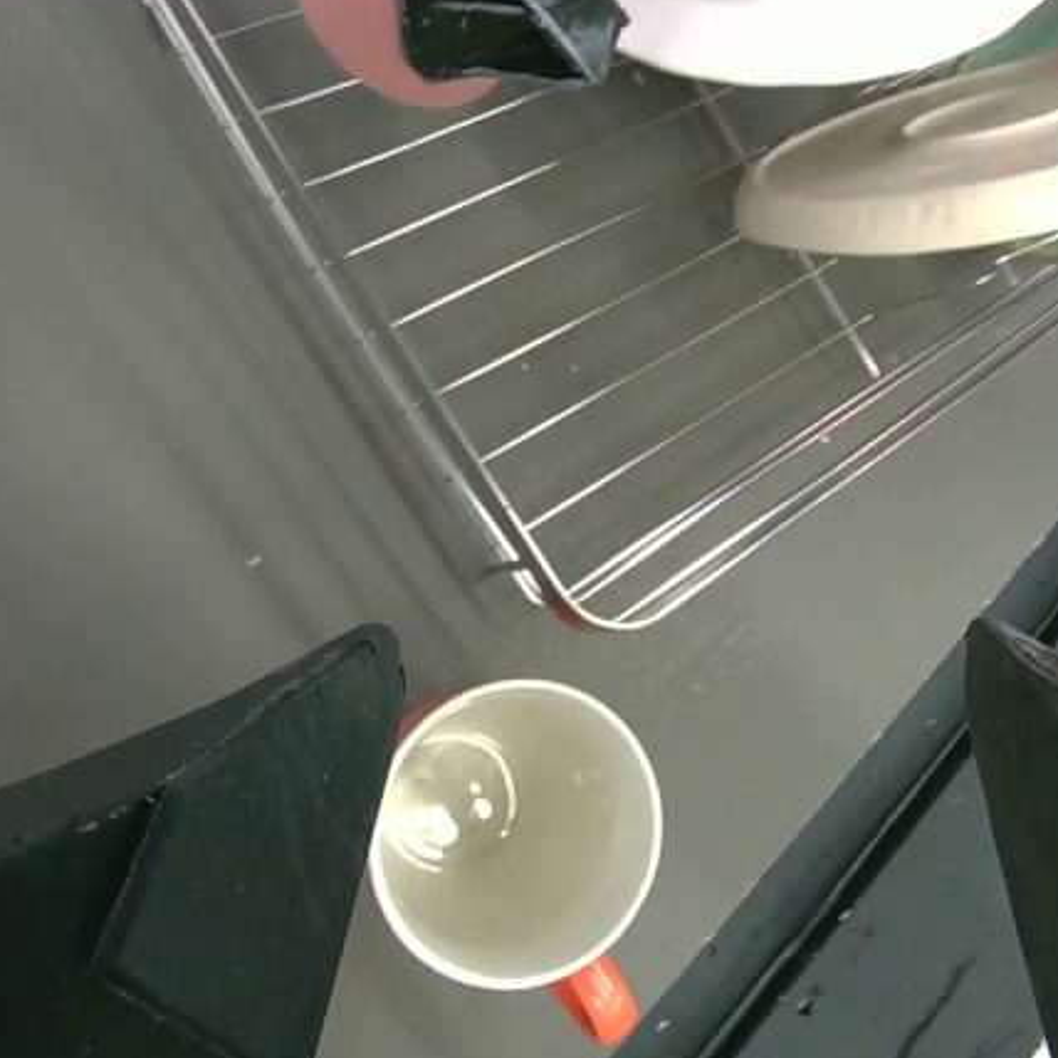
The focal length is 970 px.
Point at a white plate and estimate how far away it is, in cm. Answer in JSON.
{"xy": [1046, 144], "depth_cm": 30.5}
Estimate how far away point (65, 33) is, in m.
0.347
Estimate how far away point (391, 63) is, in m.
0.304
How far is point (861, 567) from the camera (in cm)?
44.9
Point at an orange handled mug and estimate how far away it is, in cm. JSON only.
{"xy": [515, 856], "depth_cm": 33.5}
